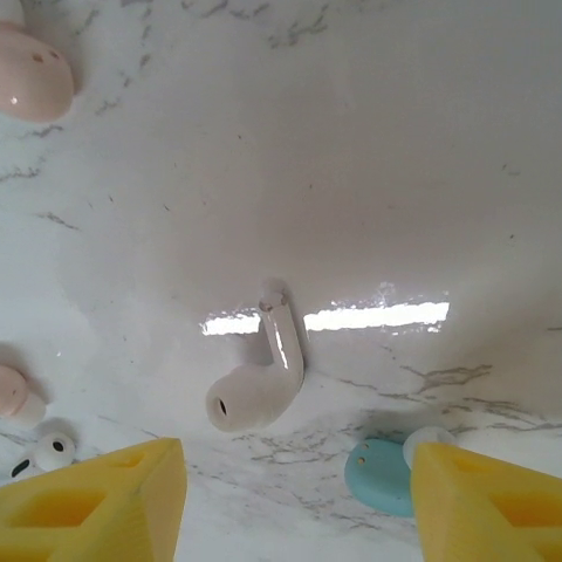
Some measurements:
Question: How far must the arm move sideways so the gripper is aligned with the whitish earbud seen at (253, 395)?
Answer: Left: 0.011 meters.

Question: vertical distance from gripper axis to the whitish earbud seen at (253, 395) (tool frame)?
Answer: Up: 0.008 meters.

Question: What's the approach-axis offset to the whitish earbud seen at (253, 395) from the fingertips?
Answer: 0.009 meters.

